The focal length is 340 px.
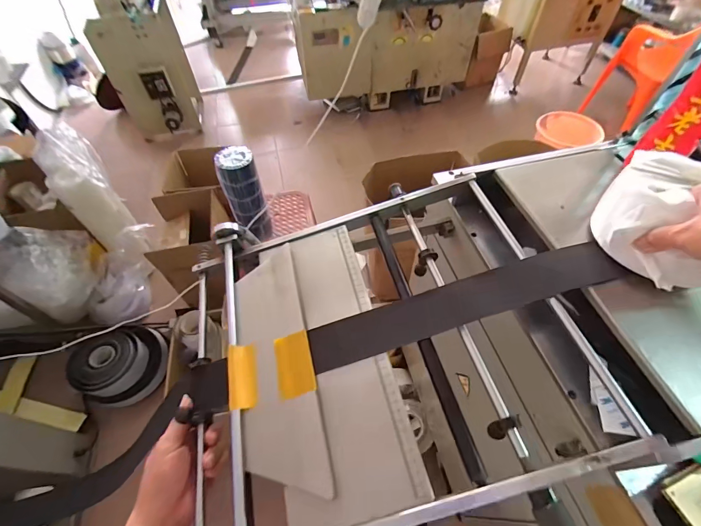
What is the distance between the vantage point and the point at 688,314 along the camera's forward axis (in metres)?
0.39

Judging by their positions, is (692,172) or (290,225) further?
(290,225)

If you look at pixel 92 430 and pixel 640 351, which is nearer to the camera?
pixel 640 351

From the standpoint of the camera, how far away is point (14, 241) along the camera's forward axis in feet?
3.43

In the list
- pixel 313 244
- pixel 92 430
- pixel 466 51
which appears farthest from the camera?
pixel 466 51

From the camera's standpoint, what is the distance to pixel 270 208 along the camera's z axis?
127.8cm

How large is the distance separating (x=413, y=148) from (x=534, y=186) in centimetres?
153.5

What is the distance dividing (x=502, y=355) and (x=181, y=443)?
47.1cm

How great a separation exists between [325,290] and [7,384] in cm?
154.2

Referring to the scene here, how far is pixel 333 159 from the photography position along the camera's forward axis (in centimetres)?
210.9

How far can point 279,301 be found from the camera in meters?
0.46

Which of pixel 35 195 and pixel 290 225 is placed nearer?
pixel 290 225

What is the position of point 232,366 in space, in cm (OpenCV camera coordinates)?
(-14.5, 12.7, 41.1)

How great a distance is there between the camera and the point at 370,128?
2.30 m

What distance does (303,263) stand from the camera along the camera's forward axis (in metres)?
0.50

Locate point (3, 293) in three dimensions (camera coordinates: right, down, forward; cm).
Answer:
(-103.6, 9.2, 100.0)

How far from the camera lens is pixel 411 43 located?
207.7cm

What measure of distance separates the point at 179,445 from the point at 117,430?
3.499 ft

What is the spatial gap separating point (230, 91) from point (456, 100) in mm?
1653

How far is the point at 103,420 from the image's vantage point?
1.15 m

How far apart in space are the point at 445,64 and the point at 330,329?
7.877 ft

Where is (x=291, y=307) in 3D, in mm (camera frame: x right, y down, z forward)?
(-80, 61, 454)

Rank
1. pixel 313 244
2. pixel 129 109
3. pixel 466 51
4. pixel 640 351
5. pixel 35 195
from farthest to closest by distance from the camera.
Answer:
pixel 466 51
pixel 129 109
pixel 35 195
pixel 313 244
pixel 640 351
